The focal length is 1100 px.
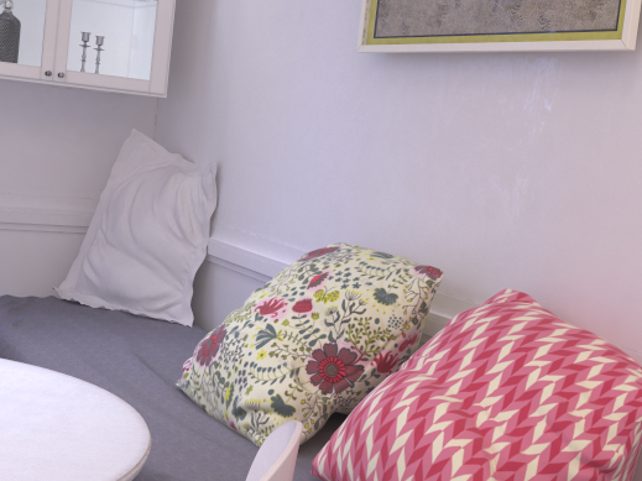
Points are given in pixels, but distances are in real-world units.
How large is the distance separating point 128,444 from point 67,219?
242cm

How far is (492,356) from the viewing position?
200 cm

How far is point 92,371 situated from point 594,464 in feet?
4.95

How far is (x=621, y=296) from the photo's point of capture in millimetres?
2143

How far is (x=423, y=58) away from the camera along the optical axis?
275cm

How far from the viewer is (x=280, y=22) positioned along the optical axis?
342 centimetres

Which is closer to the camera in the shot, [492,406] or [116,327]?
[492,406]

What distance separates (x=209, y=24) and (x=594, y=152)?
1.99 m

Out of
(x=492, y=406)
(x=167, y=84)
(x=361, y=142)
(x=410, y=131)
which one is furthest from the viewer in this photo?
(x=167, y=84)

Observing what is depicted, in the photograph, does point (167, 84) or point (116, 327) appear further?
point (167, 84)

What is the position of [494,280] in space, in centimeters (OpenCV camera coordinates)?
(39, 9, 248)

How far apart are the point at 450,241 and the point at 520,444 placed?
839 mm

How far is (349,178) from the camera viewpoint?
119 inches

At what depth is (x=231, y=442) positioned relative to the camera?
7.90 ft

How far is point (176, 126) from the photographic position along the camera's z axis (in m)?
4.09

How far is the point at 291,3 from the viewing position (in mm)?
3362

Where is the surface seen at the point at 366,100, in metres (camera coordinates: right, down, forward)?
(0.12, -0.38, 2.97)

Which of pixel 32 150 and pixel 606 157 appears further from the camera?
pixel 32 150

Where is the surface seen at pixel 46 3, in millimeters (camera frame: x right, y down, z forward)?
(-905, -782, 3606)

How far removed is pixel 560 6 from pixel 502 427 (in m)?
0.89

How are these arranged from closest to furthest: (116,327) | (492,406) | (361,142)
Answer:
(492,406)
(361,142)
(116,327)

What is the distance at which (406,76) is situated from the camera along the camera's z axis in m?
2.81

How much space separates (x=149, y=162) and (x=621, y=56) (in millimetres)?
2231
